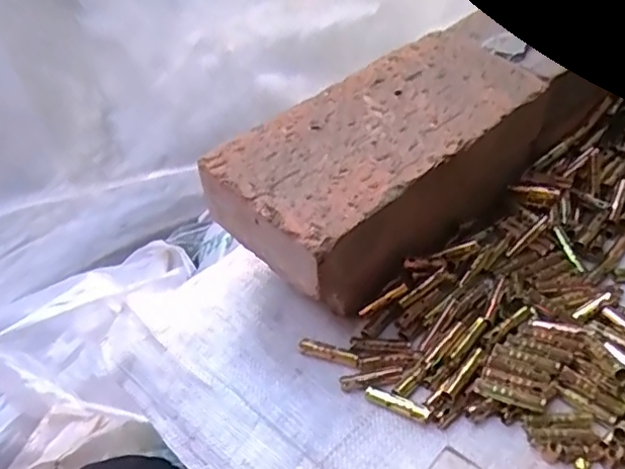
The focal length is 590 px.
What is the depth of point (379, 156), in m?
0.376
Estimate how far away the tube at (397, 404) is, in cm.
34.9
